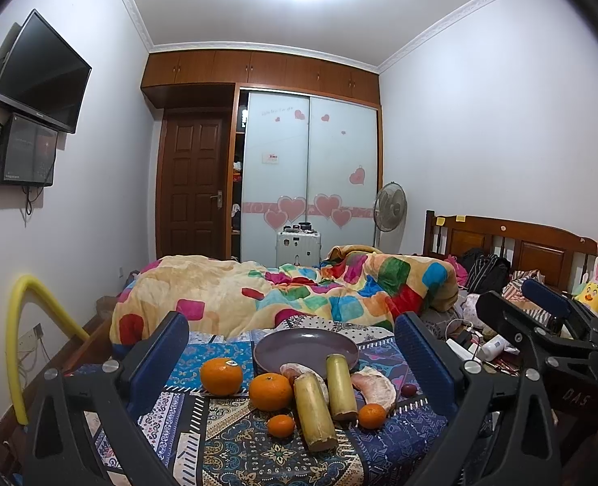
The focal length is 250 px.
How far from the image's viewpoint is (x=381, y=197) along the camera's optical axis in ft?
6.424

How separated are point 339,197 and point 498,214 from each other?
1.533 meters

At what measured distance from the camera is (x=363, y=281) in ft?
3.487

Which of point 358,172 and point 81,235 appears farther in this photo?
point 358,172

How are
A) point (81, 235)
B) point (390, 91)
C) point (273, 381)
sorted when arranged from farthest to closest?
1. point (390, 91)
2. point (81, 235)
3. point (273, 381)

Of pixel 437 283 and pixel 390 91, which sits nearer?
pixel 437 283

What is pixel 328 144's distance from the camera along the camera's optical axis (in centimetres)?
233.7

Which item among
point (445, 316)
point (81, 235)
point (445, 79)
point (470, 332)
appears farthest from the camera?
point (445, 79)

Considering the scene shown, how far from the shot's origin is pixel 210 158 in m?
2.635

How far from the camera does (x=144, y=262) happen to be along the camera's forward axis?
244.9cm

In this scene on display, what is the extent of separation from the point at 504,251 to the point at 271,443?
1.558 meters

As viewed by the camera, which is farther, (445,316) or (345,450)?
(445,316)

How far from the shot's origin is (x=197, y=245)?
2724 millimetres

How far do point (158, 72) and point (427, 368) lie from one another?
9.383 feet

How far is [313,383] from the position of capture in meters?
0.290

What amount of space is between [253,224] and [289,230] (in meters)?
0.400

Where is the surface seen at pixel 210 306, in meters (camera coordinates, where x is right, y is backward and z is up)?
(-0.271, -0.717, -0.195)

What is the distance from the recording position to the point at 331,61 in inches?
85.65

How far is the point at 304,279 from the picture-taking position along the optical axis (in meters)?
1.219

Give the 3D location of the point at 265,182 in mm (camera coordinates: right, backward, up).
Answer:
(-308, -2268, 559)

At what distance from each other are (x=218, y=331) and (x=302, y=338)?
271mm

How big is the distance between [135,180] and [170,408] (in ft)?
8.285

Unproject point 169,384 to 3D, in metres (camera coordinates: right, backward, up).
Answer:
(-0.208, -0.318, -0.231)
